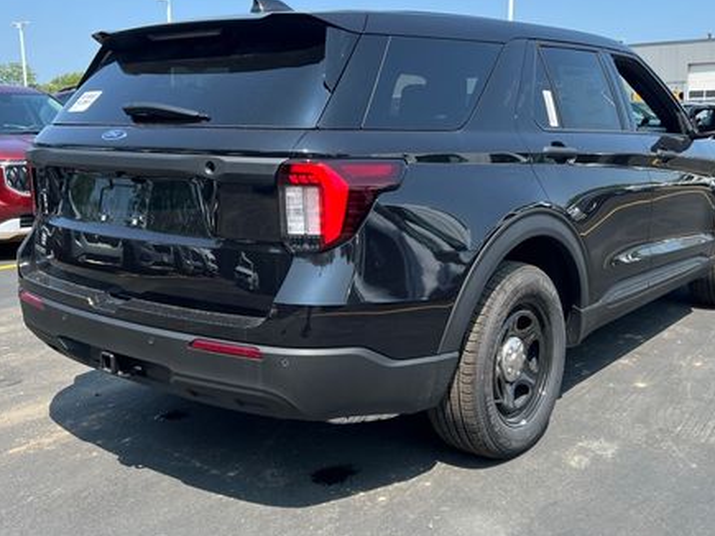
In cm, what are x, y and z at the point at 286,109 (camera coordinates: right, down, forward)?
(-24, -55, 274)

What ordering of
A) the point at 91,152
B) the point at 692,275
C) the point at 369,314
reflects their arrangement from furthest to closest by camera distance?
the point at 692,275
the point at 91,152
the point at 369,314

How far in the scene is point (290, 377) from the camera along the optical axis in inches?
103

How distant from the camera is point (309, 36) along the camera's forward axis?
2.87 m

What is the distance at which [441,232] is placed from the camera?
284 cm

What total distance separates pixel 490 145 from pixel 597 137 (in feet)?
3.30

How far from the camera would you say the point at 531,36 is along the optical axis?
361 cm

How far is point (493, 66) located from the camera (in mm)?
3341

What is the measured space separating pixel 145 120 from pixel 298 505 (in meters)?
1.58

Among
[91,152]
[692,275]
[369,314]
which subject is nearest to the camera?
[369,314]

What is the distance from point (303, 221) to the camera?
2583 millimetres

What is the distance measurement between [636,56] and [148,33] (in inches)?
111

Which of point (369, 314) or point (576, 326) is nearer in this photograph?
point (369, 314)

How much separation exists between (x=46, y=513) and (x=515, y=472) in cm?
182

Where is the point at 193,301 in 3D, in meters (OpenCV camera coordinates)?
(-0.58, 0.12, 2.85)

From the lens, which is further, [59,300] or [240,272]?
[59,300]

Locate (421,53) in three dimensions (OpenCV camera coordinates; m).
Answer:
(0.25, -0.84, 3.06)

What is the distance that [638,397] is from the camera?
403cm

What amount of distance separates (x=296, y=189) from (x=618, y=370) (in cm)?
265

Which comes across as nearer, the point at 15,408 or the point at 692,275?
the point at 15,408

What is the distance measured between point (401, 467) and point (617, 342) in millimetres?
2242

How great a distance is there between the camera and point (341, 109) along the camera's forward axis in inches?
107

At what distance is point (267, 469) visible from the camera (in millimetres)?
3337
